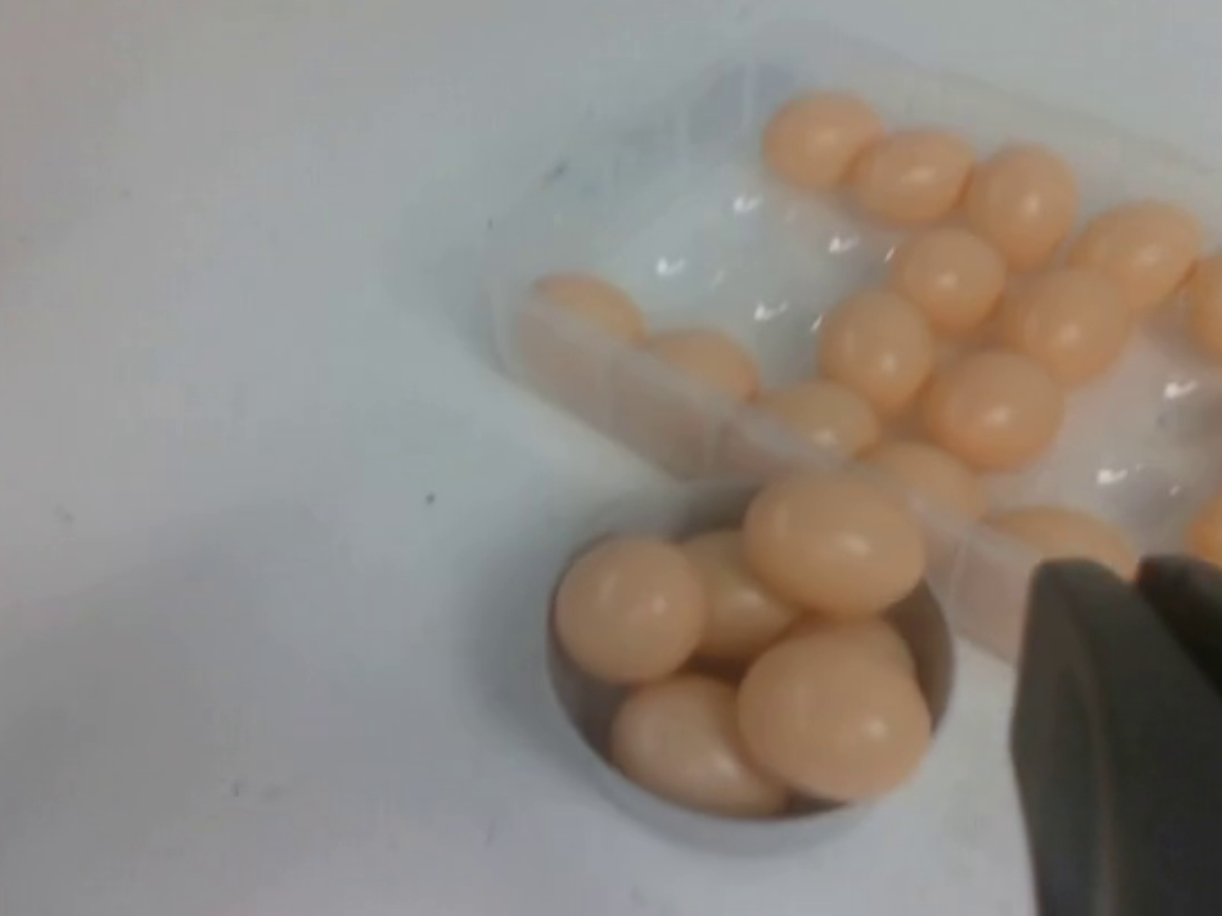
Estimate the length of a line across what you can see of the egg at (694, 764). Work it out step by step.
Real size: about 3.9 cm
Endpoints: (653, 684), (720, 814)
Apparent size = sqrt((720 - 653)^2 + (814 - 684)^2) = 146 px
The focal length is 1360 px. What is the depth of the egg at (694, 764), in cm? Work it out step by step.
Depth = focal length * real size / apparent size = 1360 * 3.9 / 146 = 36.3 cm
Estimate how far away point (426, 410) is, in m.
0.529
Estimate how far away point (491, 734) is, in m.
0.427
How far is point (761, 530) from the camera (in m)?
0.390
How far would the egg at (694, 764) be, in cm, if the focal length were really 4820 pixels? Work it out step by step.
Depth = focal length * real size / apparent size = 4820 * 3.9 / 146 = 128.8 cm
